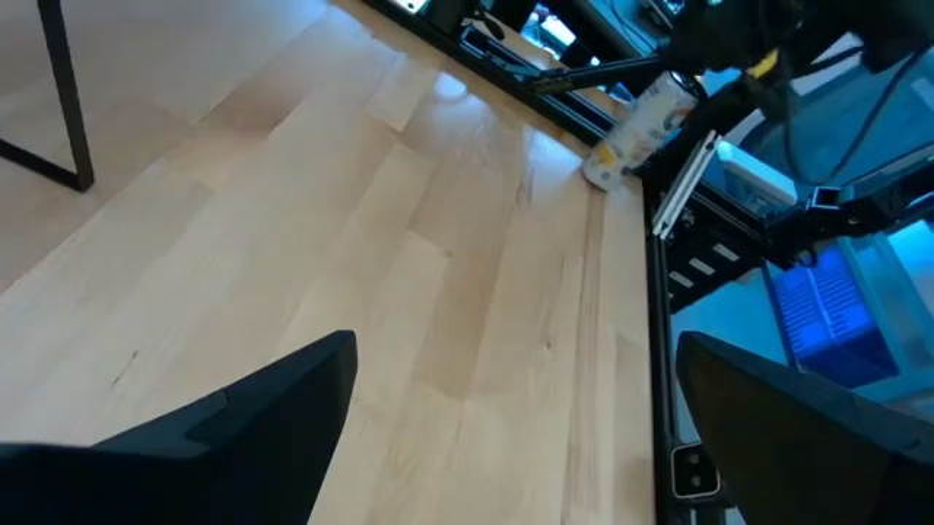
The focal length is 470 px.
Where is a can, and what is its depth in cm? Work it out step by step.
Pixel: (666, 101)
Endpoints: (594, 184), (685, 82)
Apparent span = √((685 - 594)² + (184 - 82)²) = 137 px
Real span ≈ 15.4 cm
Depth = focal length · real span / apparent span = 470 · 15.4 / 137 = 52.8 cm
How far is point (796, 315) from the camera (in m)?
2.334
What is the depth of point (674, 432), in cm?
43.7
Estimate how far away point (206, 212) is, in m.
0.339
